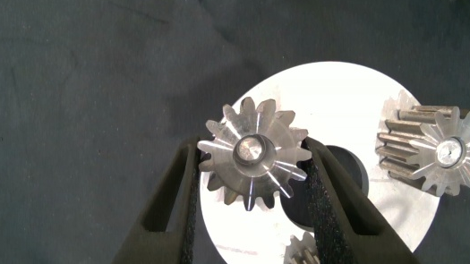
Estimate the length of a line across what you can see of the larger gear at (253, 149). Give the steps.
Physical span: about 3.7 cm
Endpoints: (249, 97), (258, 196)
Apparent span = sqrt((258 - 249)^2 + (196 - 97)^2) = 99 px
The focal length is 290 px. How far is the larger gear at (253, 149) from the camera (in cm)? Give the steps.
Distance = focal length * physical span / apparent span = 290 * 3.7 / 99 = 10.8 cm
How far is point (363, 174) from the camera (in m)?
0.167
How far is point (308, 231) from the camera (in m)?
0.169
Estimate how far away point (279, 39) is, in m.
0.156
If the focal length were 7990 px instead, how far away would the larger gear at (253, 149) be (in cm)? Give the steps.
Distance = focal length * physical span / apparent span = 7990 * 3.7 / 99 = 298.6 cm
